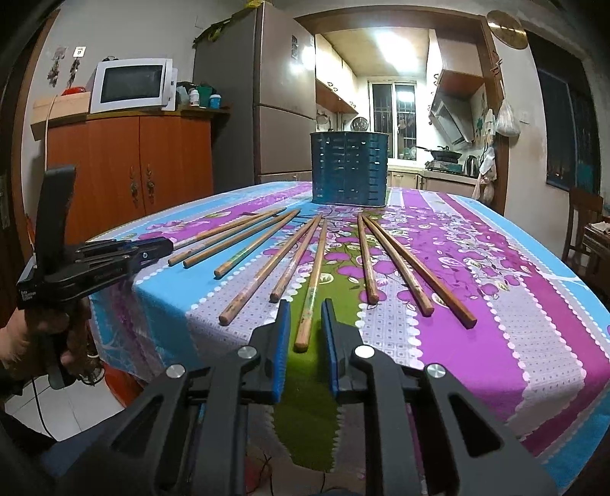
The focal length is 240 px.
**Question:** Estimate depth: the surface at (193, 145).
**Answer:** ~934 mm

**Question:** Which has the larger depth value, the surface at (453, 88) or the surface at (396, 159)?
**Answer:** The surface at (396, 159)

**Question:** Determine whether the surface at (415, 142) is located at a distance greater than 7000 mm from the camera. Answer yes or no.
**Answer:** No

